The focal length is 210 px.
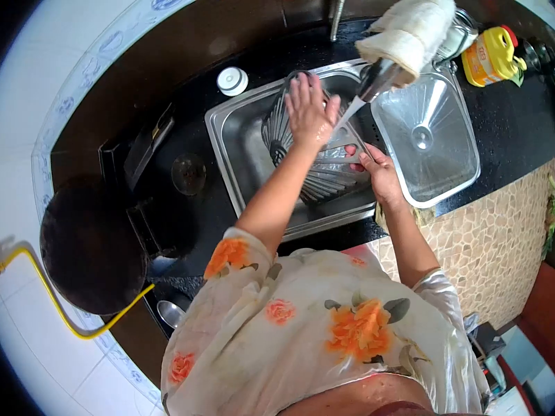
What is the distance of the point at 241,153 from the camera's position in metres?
0.678

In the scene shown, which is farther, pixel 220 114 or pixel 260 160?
pixel 260 160

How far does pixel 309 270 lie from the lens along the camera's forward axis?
297mm

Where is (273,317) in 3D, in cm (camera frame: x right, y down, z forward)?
(-0.6, 11.7, 20.6)

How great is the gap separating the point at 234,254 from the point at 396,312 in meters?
0.230

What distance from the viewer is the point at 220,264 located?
28.8cm

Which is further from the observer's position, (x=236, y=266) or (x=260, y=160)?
(x=260, y=160)

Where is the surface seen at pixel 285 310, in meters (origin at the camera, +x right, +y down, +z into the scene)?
(0.007, 0.113, 0.215)

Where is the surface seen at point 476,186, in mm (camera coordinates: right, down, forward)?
(603, -64, 439)

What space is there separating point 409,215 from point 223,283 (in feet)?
1.090

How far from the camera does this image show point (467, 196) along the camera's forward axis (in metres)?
0.453

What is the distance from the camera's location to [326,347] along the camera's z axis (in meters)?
0.174

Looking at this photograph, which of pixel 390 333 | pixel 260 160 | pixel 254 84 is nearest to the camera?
pixel 390 333

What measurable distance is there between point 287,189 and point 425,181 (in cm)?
41.4

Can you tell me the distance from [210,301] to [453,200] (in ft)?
2.138

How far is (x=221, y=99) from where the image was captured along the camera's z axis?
520mm

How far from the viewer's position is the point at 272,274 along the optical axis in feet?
0.950

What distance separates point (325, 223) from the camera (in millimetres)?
557

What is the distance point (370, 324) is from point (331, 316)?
4.5cm

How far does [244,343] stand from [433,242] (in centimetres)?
147.4

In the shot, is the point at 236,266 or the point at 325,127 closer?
the point at 236,266

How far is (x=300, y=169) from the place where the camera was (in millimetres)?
382

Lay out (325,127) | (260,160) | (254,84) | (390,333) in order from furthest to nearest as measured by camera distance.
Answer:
(260,160), (254,84), (325,127), (390,333)
